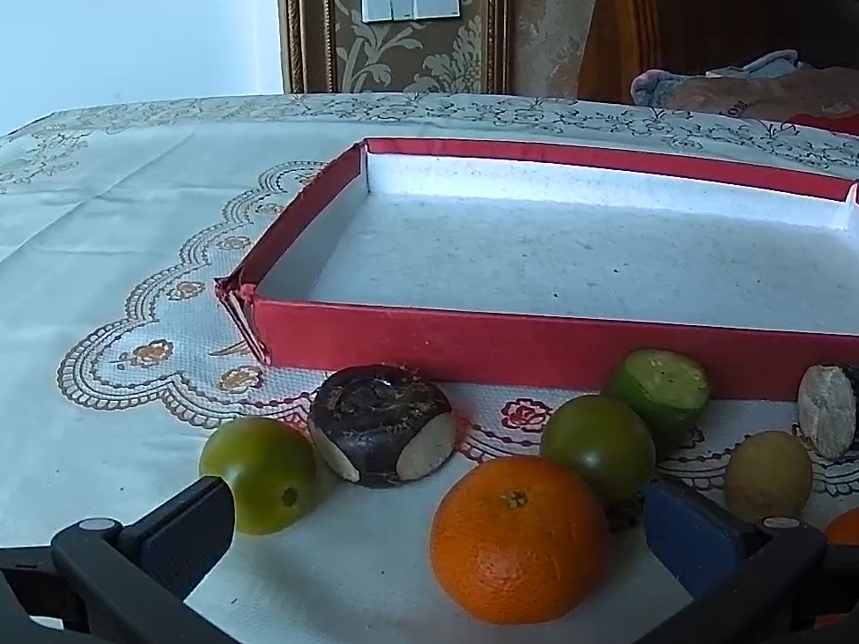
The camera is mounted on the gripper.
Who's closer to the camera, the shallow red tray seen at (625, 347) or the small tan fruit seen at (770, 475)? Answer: the small tan fruit
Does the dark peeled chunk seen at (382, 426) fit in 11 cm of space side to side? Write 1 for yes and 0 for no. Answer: 1
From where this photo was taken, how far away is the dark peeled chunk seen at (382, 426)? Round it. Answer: 19 cm
